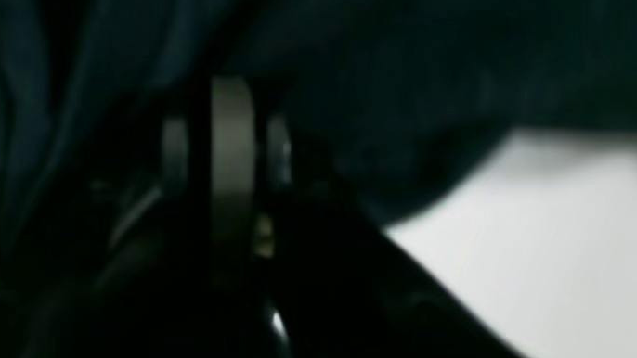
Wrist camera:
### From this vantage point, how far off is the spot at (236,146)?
3.5 inches.

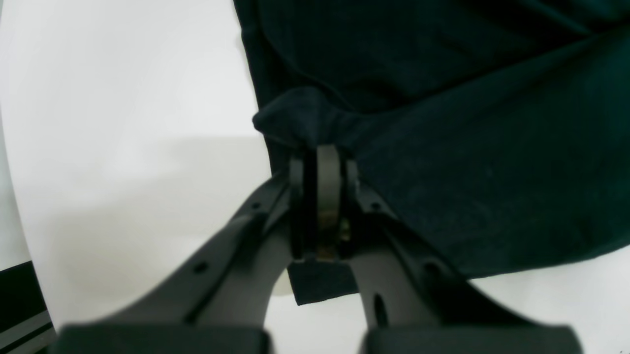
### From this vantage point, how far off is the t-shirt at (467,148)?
6.3 inches.

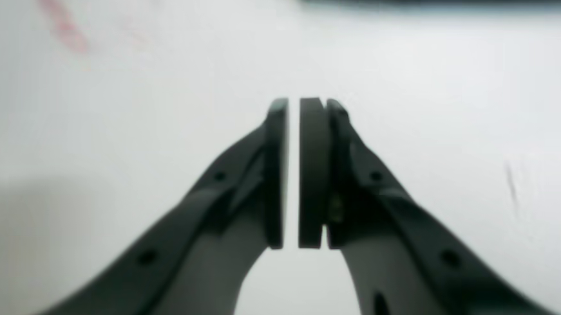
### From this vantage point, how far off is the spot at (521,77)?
8.2 inches.

